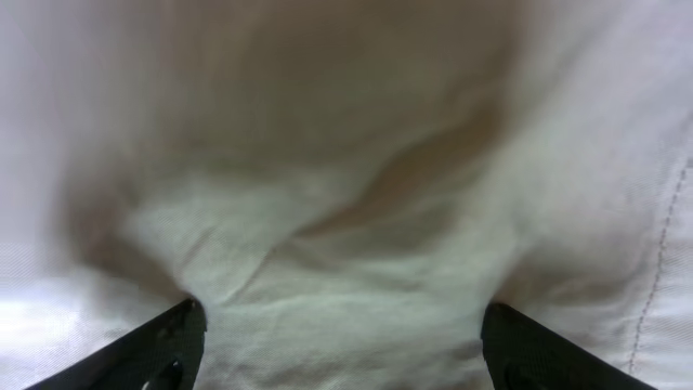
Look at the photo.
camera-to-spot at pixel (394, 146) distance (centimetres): 7
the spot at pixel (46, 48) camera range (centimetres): 7
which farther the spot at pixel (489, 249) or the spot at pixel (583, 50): spot at pixel (489, 249)
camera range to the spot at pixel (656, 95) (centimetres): 7
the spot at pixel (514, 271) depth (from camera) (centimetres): 9
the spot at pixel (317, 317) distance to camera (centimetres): 10
